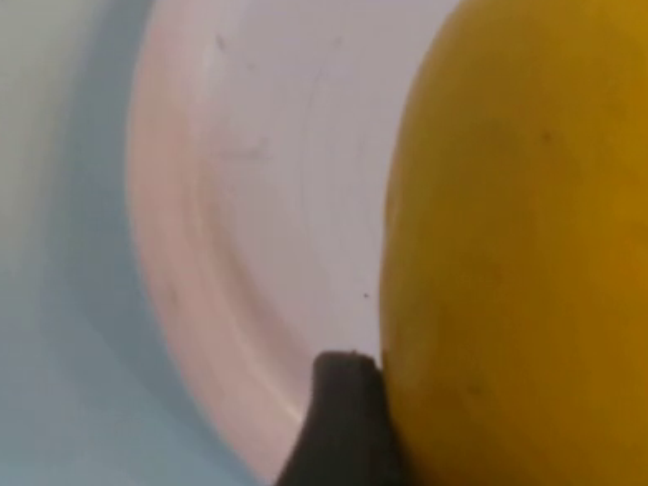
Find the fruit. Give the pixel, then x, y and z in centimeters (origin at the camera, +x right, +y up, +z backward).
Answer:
(589, 262), at (2.3, -0.2, -8.9)

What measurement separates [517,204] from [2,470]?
19.8 cm

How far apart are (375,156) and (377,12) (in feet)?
0.103

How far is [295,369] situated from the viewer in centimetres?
23.6

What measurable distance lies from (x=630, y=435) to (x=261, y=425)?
15.2cm

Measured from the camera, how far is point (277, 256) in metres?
0.232

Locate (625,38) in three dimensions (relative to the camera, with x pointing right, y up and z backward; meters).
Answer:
(0.027, 0.018, -0.091)

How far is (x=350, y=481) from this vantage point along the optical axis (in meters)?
0.083

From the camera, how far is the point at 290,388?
0.236 meters

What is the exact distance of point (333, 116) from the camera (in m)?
0.225

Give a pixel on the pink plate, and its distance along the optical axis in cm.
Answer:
(274,111), 22.5 cm

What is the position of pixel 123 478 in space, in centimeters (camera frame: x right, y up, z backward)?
(-5.0, -5.9, -25.1)

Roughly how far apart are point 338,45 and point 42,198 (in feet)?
0.264

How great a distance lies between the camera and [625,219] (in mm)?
88

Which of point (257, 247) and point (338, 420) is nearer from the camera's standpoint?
point (338, 420)

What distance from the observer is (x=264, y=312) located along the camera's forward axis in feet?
0.768

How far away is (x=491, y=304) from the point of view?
3.74 inches

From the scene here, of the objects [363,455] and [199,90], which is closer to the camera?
[363,455]

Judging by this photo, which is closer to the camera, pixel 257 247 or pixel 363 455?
pixel 363 455
